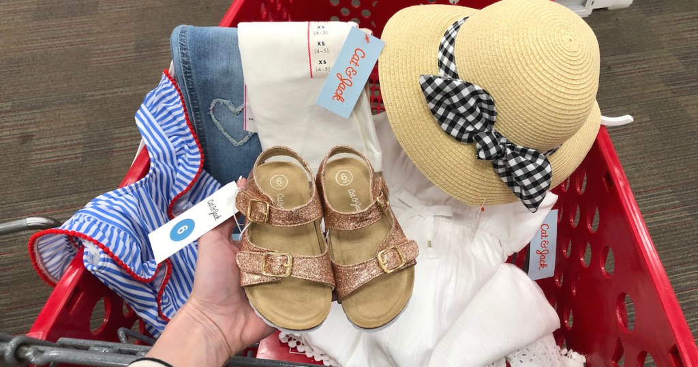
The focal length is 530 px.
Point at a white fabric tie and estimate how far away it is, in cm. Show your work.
Pixel: (425, 214)
Endpoints: (403, 191), (437, 256)
Apparent size = √((437 - 403)² + (256 - 191)²) = 73 px
Physical size ≈ 7.7 cm
Depth = focal length × physical size / apparent size = 530 × 7.7 / 73 = 55.9 cm
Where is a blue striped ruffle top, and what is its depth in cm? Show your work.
Pixel: (138, 218)
Endpoints: (111, 287), (178, 88)
Apparent size = √((178 - 111)² + (287 - 88)²) = 210 px
Physical size ≈ 19.2 cm
Depth = focal length × physical size / apparent size = 530 × 19.2 / 210 = 48.5 cm
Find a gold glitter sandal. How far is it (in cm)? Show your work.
Pixel: (285, 243)
Endpoints: (273, 147), (294, 330)
Apparent size = √((294 - 273)² + (330 - 147)²) = 184 px
Physical size ≈ 15.1 cm
Depth = focal length × physical size / apparent size = 530 × 15.1 / 184 = 43.5 cm
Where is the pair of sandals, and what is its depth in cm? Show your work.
Pixel: (304, 250)
Endpoints: (257, 160), (388, 322)
Apparent size = √((388 - 257)² + (322 - 160)²) = 208 px
Physical size ≈ 17.3 cm
Depth = focal length × physical size / apparent size = 530 × 17.3 / 208 = 44.1 cm
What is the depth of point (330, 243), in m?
0.476
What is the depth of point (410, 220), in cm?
55.9
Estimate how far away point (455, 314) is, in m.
0.516
